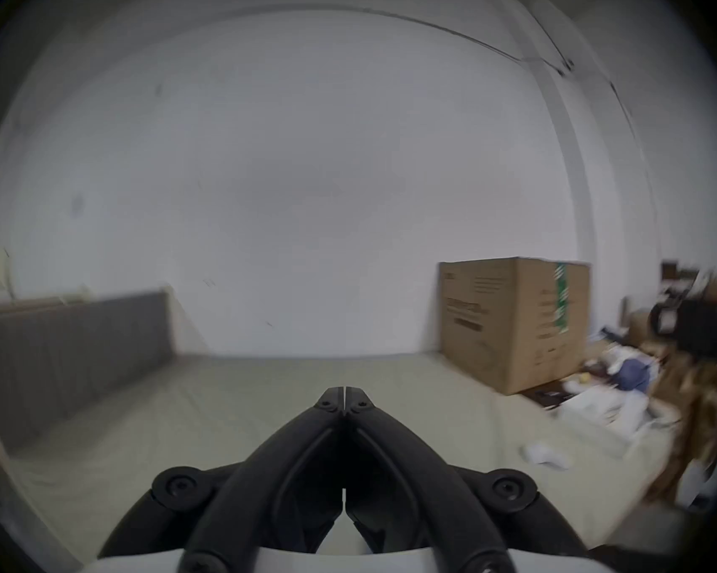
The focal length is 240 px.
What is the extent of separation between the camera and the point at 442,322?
126.9 cm

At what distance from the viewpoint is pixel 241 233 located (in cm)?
113.2

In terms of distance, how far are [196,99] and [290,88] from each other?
2.153ft

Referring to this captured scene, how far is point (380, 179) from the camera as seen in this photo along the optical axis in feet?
4.009

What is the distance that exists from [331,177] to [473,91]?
1.378m

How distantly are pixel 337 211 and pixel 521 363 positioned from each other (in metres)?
1.079

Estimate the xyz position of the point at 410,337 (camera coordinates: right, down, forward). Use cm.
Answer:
(29.0, 28.0, 128.7)

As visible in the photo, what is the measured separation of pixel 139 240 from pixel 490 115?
2541mm

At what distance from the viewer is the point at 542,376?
72.0cm

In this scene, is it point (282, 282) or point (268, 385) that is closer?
point (268, 385)

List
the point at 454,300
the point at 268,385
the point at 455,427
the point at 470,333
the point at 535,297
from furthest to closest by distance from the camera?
the point at 454,300 → the point at 470,333 → the point at 268,385 → the point at 535,297 → the point at 455,427

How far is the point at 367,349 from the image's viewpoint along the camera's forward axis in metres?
1.254

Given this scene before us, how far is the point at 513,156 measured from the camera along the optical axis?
1.354 meters

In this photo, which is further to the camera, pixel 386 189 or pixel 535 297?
pixel 386 189

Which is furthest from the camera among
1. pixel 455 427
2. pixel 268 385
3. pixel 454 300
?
pixel 454 300

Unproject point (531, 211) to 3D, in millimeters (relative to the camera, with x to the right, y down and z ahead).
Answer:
(1263, -537, 1392)

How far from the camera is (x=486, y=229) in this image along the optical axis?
1.331 metres

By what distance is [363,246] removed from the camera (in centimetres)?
122.8

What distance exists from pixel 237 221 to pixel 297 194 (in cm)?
34.6

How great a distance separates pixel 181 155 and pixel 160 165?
16.0 centimetres

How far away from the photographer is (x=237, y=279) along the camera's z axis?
1142 millimetres

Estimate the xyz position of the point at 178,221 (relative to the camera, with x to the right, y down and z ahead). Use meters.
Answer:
(-1.011, -0.368, 1.064)

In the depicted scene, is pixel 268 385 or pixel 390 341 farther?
pixel 390 341
